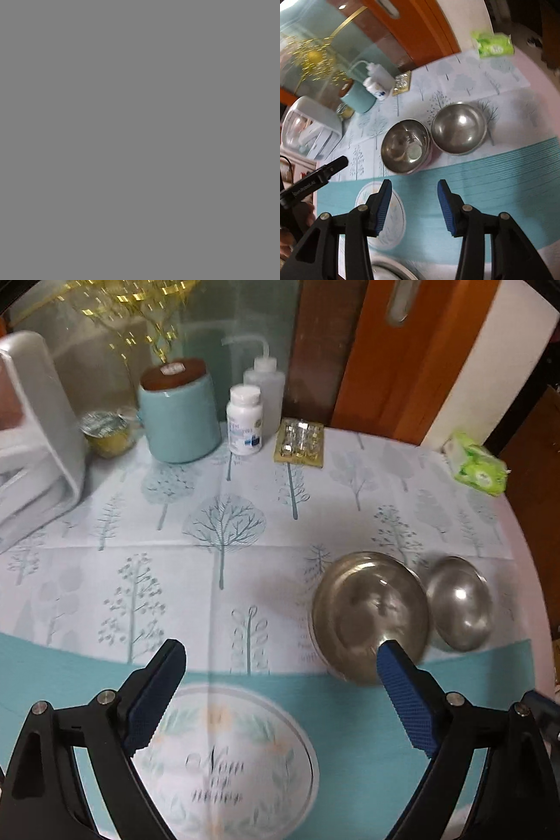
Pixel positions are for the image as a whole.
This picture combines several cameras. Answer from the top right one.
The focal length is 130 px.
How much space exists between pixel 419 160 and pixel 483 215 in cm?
20.1

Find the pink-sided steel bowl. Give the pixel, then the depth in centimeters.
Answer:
(406, 148), 30.1 centimeters

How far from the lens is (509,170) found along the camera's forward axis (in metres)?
0.21

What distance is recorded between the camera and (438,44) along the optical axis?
376mm

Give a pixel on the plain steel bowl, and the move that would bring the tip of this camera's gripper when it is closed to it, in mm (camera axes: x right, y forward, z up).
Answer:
(459,129), offset (85, 135, 66)

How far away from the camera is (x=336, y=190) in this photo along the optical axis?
0.43m

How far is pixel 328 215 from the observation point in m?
0.06

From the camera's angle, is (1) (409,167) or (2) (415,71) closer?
(1) (409,167)

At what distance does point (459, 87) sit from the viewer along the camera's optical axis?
1.104 feet

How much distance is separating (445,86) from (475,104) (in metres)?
0.11

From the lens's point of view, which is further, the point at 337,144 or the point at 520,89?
the point at 337,144

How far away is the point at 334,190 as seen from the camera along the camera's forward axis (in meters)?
0.44

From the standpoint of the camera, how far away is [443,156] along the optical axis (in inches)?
11.31

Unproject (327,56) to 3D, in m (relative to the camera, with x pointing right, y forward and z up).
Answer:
(-0.363, 0.352, 0.349)

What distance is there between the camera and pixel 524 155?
203 mm

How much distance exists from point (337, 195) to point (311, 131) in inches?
12.20

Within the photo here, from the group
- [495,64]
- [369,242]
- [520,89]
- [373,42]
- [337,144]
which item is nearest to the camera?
[520,89]

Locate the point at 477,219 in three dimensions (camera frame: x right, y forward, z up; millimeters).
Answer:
(35, 62, -46)

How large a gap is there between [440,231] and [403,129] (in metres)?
0.24
